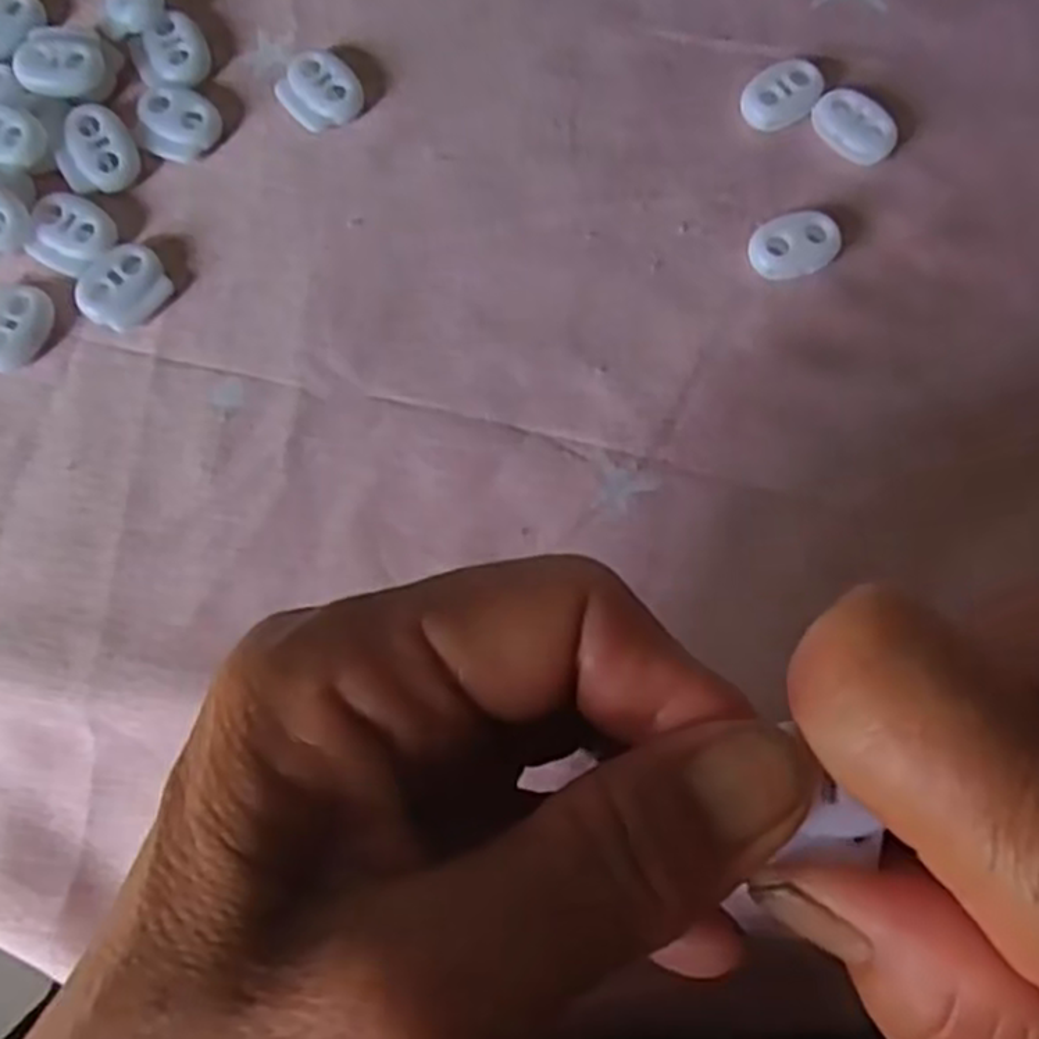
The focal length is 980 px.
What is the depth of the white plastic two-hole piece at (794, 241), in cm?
24.2
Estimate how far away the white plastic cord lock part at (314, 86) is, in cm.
25.6
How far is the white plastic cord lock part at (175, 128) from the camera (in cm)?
25.4
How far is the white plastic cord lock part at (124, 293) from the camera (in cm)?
24.3
